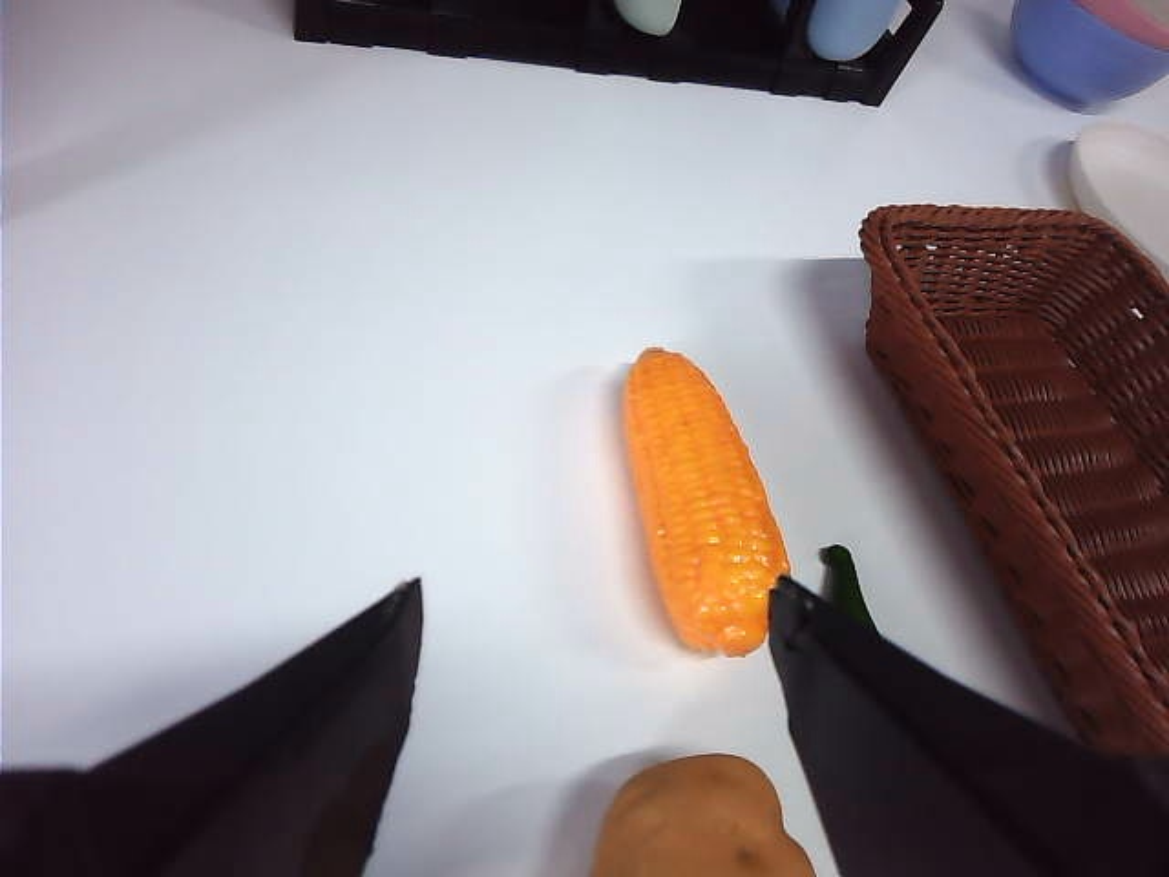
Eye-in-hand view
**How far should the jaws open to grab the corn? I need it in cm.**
5.1

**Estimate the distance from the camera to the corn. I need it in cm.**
30.5

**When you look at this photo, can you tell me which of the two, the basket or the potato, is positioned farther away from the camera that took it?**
basket

